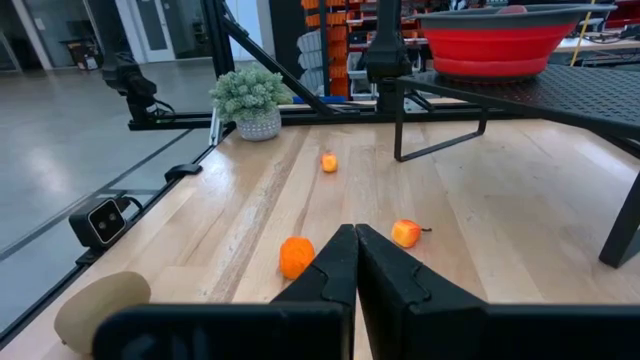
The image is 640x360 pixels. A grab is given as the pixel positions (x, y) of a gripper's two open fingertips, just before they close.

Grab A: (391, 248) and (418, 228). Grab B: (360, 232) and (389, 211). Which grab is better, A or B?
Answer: A

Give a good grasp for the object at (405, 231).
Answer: [[383, 236], [430, 240]]

